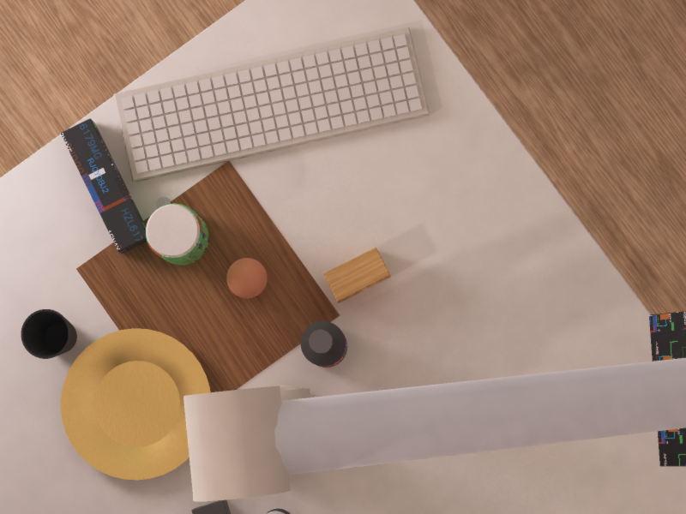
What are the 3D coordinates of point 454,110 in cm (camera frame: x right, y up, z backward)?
(16.0, 20.9, -245.4)

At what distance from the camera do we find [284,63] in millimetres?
2448

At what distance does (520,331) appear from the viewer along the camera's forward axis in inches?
95.51

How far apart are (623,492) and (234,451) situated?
0.936m

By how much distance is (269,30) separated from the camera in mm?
2470

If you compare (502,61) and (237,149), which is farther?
(502,61)

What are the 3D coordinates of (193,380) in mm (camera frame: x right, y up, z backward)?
(-211, -175, -2418)

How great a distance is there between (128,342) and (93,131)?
11.87 inches

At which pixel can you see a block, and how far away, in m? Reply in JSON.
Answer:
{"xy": [357, 275], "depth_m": 2.390}

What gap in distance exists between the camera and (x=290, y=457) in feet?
5.421

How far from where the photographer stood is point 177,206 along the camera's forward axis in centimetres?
233.8

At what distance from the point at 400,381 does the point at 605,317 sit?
30.5 centimetres

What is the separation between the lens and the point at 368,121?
244.0 centimetres

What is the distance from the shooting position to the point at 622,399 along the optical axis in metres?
1.748

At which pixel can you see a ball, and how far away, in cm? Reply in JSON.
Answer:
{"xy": [246, 277], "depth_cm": 238.3}

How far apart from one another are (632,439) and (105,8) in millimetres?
1504

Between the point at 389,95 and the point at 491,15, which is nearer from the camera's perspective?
the point at 389,95

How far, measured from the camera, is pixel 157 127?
8.021 feet

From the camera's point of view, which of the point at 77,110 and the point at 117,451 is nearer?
the point at 117,451
